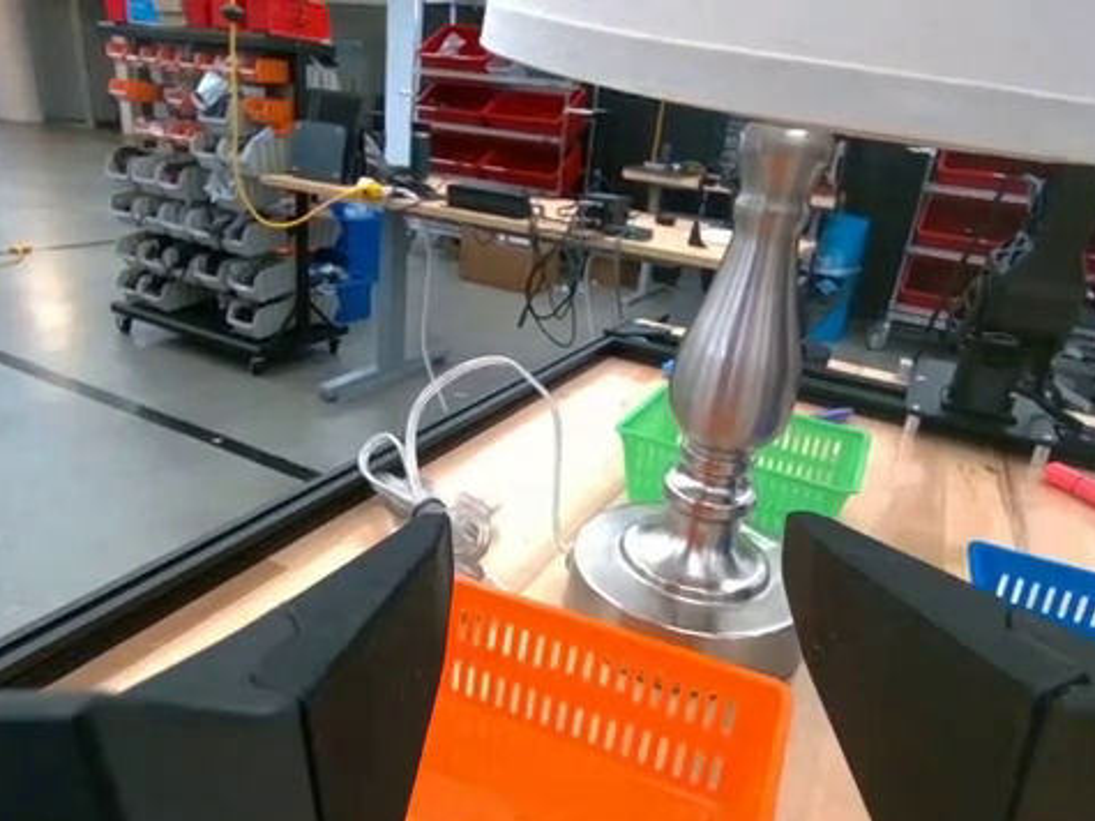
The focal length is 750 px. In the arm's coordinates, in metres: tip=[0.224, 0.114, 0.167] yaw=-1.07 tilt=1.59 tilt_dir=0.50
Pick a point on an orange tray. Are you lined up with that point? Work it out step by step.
Orange tray: pixel (600, 729)
Going straight down, the gripper lands: below the image
Offset right in the image ≈ 0.023 m
Offset up in the image ≈ 0.144 m
Image right, in the arm's axes = (cos(yaw), sin(yaw)) = (cos(-1.07), sin(-1.07)) = (0.480, -0.877)
Image up, in the arm's axes = (-sin(yaw), cos(yaw)) = (0.877, 0.480)
Move = offset right × image right + offset up × image up = 0.023 × (0.480, -0.877) + 0.144 × (0.877, 0.480) = (0.137, 0.049) m
New position = tip + move = (0.224, 0.114) + (0.137, 0.049) = (0.361, 0.163) m
Length of the move = √(0.137² + 0.049²) = 0.145 m
Lined up (within 0.02 m)? 0.145 ≥ 0.02, so no
